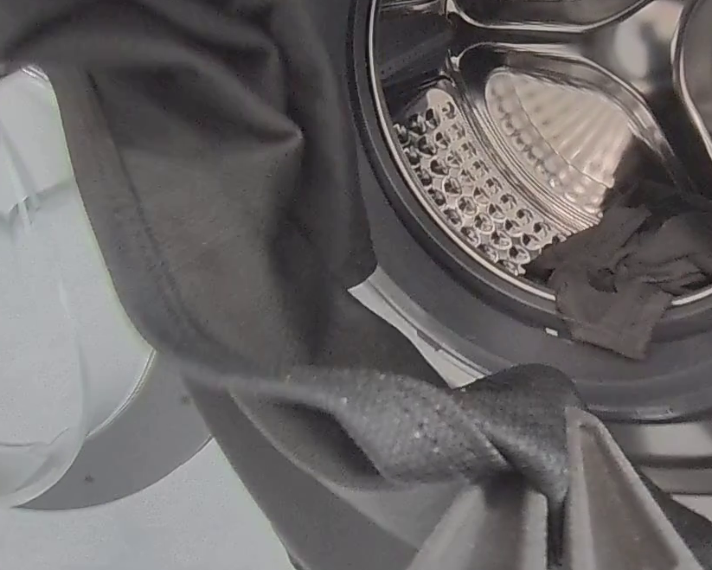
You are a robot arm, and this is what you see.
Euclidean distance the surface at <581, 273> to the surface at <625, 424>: 5 inches
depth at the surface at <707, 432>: 7 inches
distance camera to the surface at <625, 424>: 9 inches
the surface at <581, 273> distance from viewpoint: 12 inches
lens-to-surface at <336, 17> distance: 10 inches
